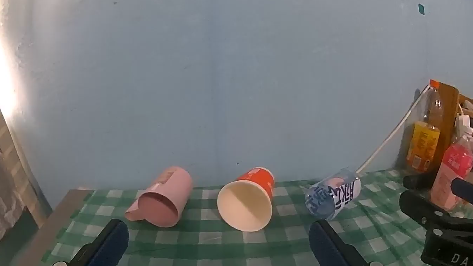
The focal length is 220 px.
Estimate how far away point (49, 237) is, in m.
0.29
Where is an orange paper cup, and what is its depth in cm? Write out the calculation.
Pixel: (245, 200)
Edges: (217, 197), (271, 200)
Apparent size = √((271 - 217)² + (200 - 197)²) = 54 px
Real size ≈ 8.5 cm
Distance = focal length × real size / apparent size = 220 × 8.5 / 54 = 34.6 cm
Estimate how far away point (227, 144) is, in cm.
42.8
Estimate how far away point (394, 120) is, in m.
0.41
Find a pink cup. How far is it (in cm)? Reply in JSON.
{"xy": [161, 203], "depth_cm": 34.9}
